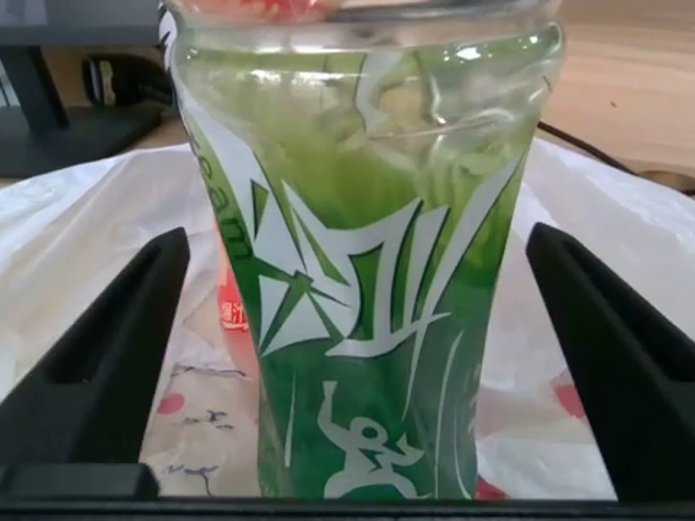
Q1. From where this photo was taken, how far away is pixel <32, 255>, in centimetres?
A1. Looks like 18.9 centimetres.

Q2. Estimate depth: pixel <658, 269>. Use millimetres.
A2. I'd estimate 165 millimetres.

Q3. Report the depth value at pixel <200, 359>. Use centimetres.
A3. I'd estimate 20.7 centimetres.

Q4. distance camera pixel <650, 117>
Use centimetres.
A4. Somewhere near 37.0 centimetres.

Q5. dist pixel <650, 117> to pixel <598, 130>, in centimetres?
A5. Around 3.5 centimetres, point to point.

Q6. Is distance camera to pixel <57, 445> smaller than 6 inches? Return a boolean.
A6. true

